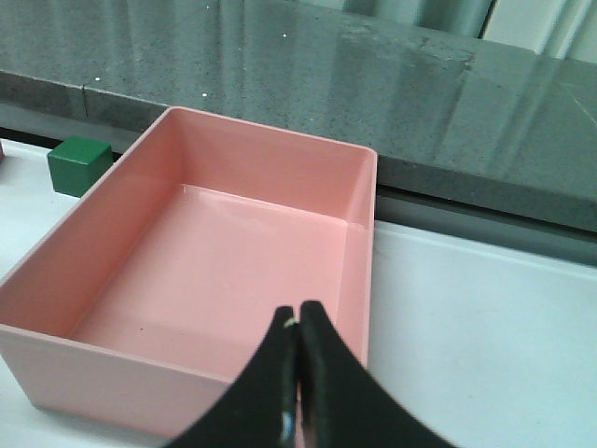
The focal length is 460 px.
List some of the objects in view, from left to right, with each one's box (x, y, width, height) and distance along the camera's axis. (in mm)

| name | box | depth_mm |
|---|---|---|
| pink plastic bin | [0, 107, 377, 330] | 412 |
| green block | [48, 136, 65, 61] | 499 |

